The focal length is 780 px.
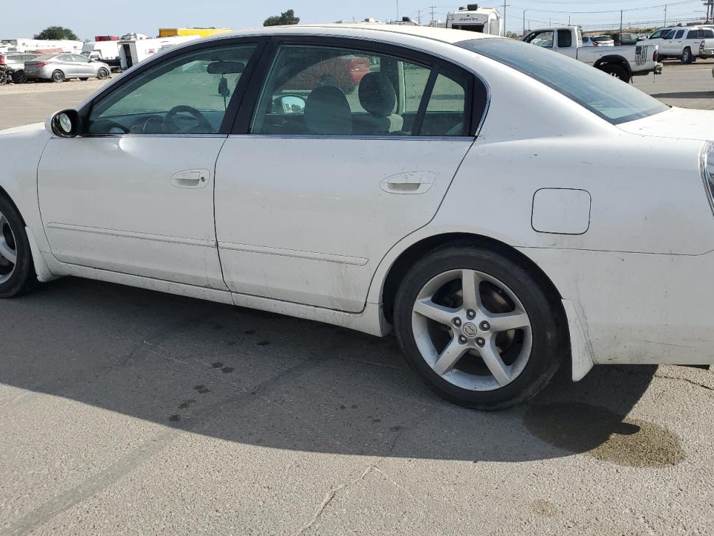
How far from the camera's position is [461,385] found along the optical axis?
339cm

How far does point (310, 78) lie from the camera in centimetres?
376

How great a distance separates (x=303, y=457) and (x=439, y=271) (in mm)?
938

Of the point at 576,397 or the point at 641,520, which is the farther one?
the point at 576,397

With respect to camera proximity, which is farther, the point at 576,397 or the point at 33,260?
the point at 33,260

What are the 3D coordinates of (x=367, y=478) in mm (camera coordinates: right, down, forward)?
(39, 778, 2922)

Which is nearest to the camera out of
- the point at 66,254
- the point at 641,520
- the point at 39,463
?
the point at 641,520

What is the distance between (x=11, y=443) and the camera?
3235 millimetres

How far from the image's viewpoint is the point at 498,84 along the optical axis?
3258 millimetres

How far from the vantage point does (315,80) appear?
12.3 feet

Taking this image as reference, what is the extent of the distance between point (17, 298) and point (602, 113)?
3687 mm

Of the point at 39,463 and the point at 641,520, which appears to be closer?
the point at 641,520

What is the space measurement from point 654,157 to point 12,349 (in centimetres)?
332

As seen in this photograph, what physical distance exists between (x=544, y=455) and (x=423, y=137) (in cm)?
139

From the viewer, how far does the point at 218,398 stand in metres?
3.59

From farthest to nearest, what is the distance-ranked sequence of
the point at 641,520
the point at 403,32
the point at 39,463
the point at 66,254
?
the point at 66,254, the point at 403,32, the point at 39,463, the point at 641,520

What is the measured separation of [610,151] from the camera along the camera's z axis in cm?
296

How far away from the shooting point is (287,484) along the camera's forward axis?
2.90m

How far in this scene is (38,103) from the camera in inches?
878

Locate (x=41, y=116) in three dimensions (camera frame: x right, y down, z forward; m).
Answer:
(-7.06, -3.40, 17.63)

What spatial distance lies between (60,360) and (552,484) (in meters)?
2.54

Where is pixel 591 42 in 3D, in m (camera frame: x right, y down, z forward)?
(8.80, -8.48, 29.06)

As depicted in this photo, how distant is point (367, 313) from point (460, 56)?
3.98 ft
